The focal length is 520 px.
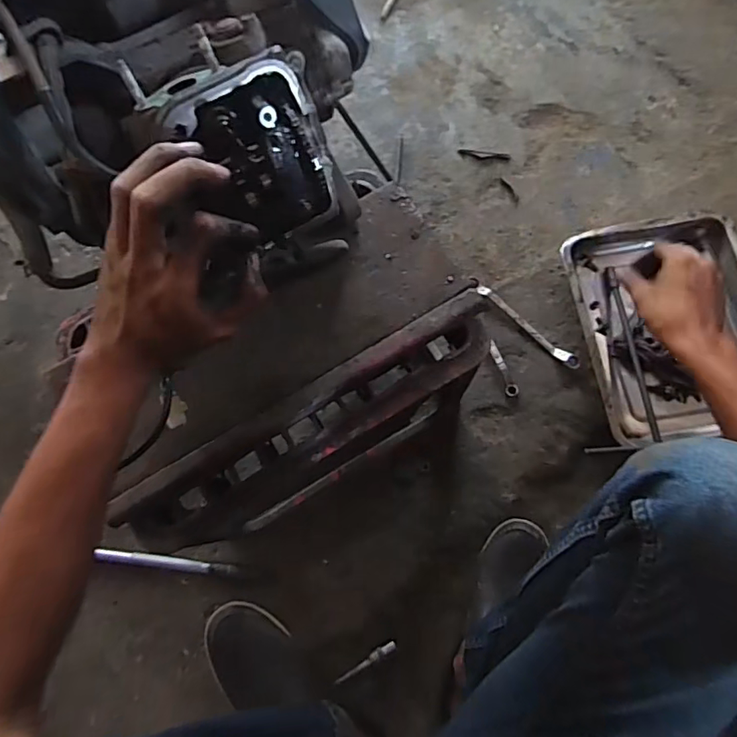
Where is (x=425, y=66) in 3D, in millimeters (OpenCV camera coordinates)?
(105, -553, 943)

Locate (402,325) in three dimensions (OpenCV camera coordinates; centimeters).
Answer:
(3.4, -4.4, 51.7)

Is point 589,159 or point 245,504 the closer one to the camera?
point 245,504

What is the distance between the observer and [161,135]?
13.10 inches

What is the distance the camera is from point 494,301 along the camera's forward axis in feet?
2.688

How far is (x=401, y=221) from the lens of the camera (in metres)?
0.556

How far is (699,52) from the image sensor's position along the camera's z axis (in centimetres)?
94.2

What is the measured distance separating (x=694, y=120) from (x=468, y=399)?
0.661m

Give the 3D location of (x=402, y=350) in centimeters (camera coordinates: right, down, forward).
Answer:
(3.4, -1.8, 51.2)

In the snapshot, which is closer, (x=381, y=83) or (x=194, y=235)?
(x=194, y=235)

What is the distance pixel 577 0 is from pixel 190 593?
1229 mm

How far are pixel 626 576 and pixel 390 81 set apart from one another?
89.6cm

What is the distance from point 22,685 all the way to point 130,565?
411 mm

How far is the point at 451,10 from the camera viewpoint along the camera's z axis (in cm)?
97.5

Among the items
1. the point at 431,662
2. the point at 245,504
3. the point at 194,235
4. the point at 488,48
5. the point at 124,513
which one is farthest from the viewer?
the point at 488,48

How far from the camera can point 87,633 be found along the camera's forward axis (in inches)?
28.49

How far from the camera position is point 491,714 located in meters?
0.490

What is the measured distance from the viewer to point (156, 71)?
0.428 meters

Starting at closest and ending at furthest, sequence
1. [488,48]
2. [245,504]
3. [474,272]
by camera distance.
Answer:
[245,504] → [474,272] → [488,48]

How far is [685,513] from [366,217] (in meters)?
0.404

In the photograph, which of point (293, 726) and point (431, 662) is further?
point (431, 662)

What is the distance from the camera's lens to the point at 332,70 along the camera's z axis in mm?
484

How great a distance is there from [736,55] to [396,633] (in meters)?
1.146
